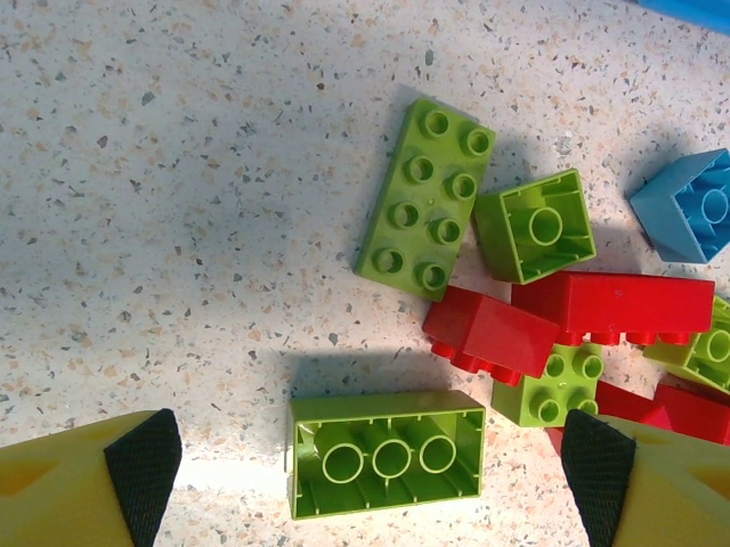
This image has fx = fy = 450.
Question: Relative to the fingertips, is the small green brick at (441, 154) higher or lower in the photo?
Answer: In the photo, the small green brick at (441, 154) appears higher than the fingertips.

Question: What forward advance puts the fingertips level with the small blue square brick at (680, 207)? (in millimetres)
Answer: About 100 mm along the axis.

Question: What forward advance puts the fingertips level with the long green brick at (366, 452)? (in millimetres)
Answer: About 33 mm along the axis.

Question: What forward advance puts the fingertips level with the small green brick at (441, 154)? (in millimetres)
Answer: About 85 mm along the axis.

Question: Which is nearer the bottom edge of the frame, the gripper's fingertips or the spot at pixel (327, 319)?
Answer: The gripper's fingertips are nearer the bottom of the frame than the spot at pixel (327, 319).

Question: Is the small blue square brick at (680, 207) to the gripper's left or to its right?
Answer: Confirmed: right.

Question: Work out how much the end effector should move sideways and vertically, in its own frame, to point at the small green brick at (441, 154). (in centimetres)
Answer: Go 2.3 cm right and 4.0 cm up.

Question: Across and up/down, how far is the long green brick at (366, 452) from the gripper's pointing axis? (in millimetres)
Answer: It's 1 mm left and 43 mm down in the gripper's frame.

